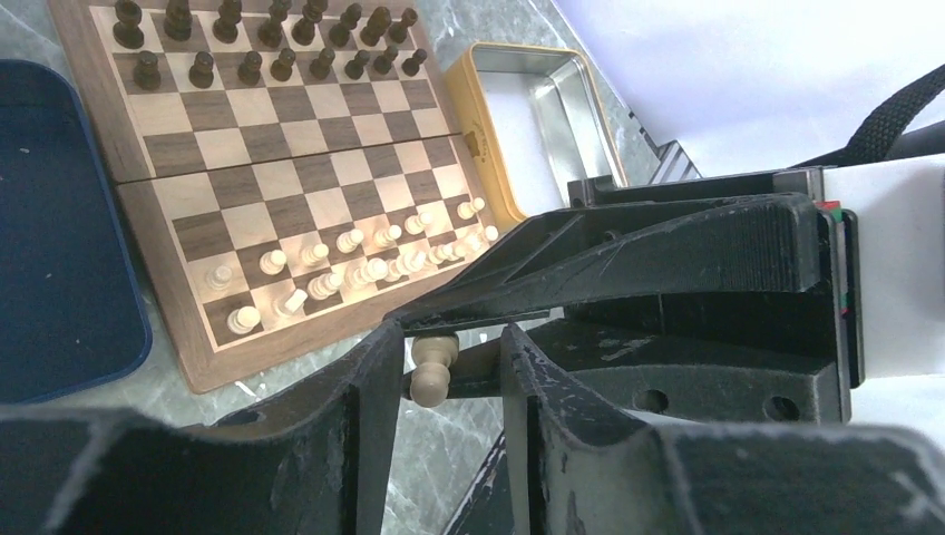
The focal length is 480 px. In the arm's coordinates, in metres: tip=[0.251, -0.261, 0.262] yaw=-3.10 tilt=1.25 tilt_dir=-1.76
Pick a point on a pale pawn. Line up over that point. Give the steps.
Pale pawn: at (435, 351)
Going straight down, the gripper lands at: (451, 326)
Gap right in the image ≈ -0.002 m
Gap up in the image ≈ -0.008 m
Image right, in the arm's axes = (cos(yaw), sin(yaw)) = (cos(-3.10), sin(-3.10)) = (-0.999, -0.042)
Image up, in the arm's axes = (-sin(yaw), cos(yaw)) = (0.042, -0.999)
Move = gap right × image right + gap up × image up = -0.002 × (-0.999, -0.042) + (-0.008) × (0.042, -0.999) = (0.002, 0.008) m
New position = tip + move = (0.251, -0.261) + (0.002, 0.008) = (0.253, -0.253) m
Distance to move = √(0.002² + 0.008²) = 0.008 m
Lined up before the move (within 0.02 m)? 0.008 < 0.02, so yes
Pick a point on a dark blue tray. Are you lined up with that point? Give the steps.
Dark blue tray: at (74, 318)
Going straight down, the gripper lands at: (451, 326)
Gap right in the image ≈ -0.120 m
Gap up in the image ≈ 0.027 m
Image right, in the arm's axes = (cos(yaw), sin(yaw)) = (cos(-3.10), sin(-3.10)) = (-0.999, -0.042)
Image up, in the arm's axes = (-sin(yaw), cos(yaw)) = (0.042, -0.999)
Move = gap right × image right + gap up × image up = -0.120 × (-0.999, -0.042) + 0.027 × (0.042, -0.999) = (0.121, -0.022) m
New position = tip + move = (0.251, -0.261) + (0.121, -0.022) = (0.372, -0.283) m
Distance to move = √(0.121² + (-0.022)²) = 0.123 m
Lined up (within 0.02 m)? 0.123 ≥ 0.02, so no
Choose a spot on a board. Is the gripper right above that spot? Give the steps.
Board: at (270, 166)
Going straight down, the gripper lands at: (451, 326)
Gap right in the image ≈ -0.024 m
Gap up in the image ≈ 0.149 m
Image right, in the arm's axes = (cos(yaw), sin(yaw)) = (cos(-3.10), sin(-3.10)) = (-0.999, -0.042)
Image up, in the arm's axes = (-sin(yaw), cos(yaw)) = (0.042, -0.999)
Move = gap right × image right + gap up × image up = -0.024 × (-0.999, -0.042) + 0.149 × (0.042, -0.999) = (0.030, -0.148) m
New position = tip + move = (0.251, -0.261) + (0.030, -0.148) = (0.281, -0.409) m
Distance to move = √(0.030² + (-0.148)²) = 0.151 m
Lined up (within 0.02 m)? 0.151 ≥ 0.02, so no
